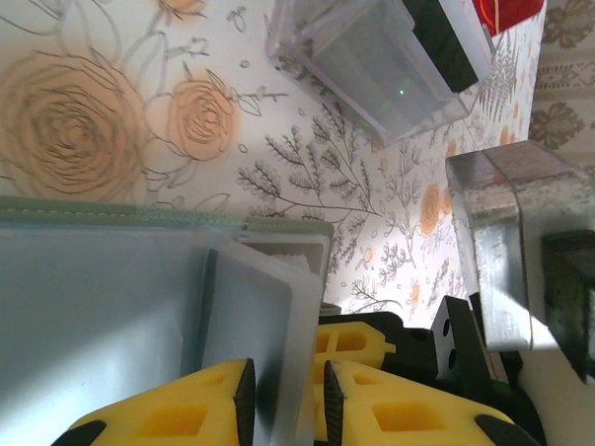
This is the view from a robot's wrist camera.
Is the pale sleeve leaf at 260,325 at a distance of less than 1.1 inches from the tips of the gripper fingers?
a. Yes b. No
a

